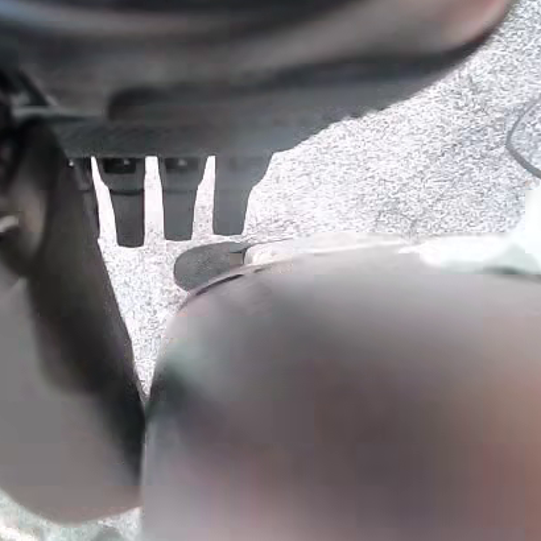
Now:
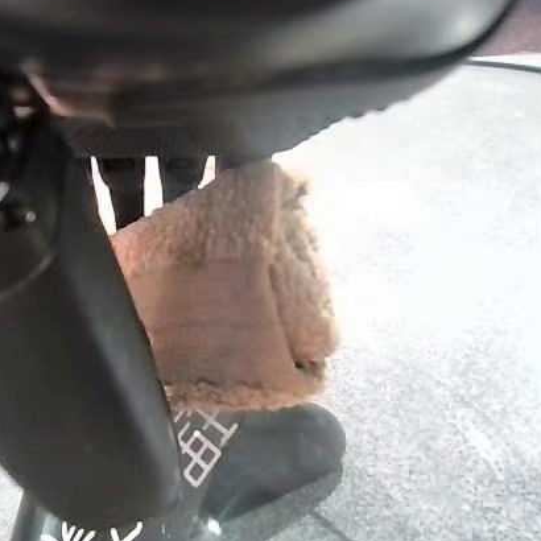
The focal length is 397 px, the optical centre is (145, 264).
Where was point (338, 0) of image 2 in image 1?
on the gripper
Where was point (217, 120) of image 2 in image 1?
on the gripper
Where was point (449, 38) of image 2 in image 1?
on the gripper
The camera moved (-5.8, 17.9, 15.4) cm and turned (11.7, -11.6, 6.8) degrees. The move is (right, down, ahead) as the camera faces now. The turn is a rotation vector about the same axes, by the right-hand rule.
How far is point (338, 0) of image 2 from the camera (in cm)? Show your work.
In image 1: it moves with the camera, so can't triangulate
Depth ≈ 4.7 cm
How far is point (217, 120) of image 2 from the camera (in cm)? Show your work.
In image 1: it moves with the camera, so can't triangulate
Depth ≈ 6.4 cm
